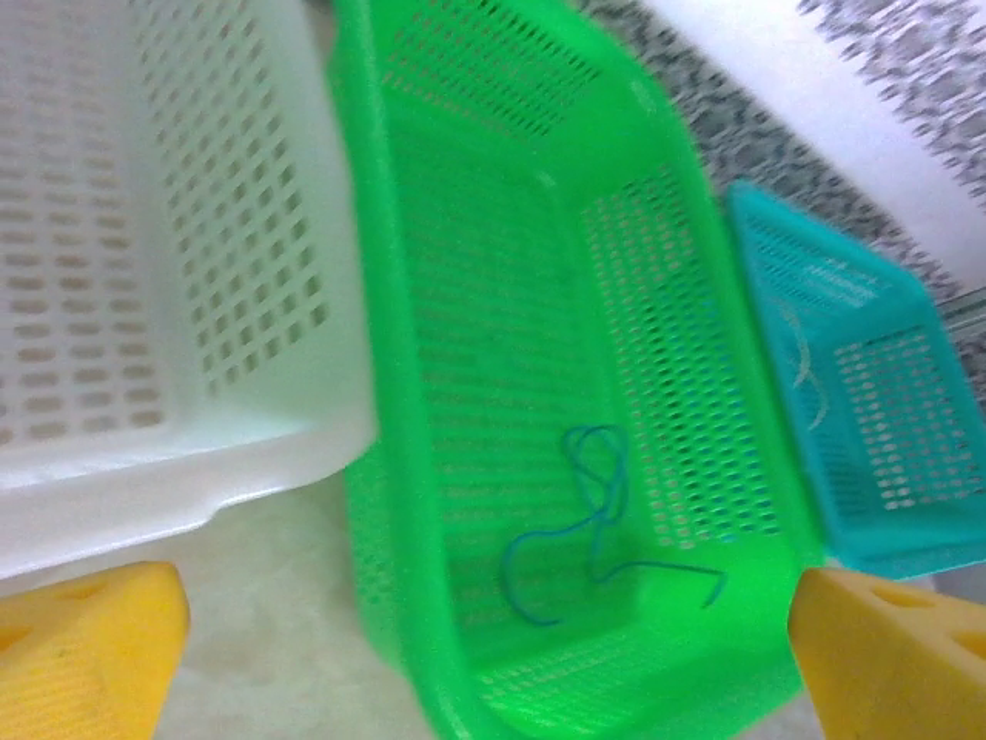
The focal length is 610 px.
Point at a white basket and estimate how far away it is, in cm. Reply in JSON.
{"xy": [187, 366], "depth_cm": 25.1}
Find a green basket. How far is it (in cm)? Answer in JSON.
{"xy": [556, 289], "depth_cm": 40.8}
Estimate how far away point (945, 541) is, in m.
0.444
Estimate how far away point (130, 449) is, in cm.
23.0
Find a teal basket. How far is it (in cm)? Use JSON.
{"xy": [882, 404], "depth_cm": 59.0}
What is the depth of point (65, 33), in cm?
26.4
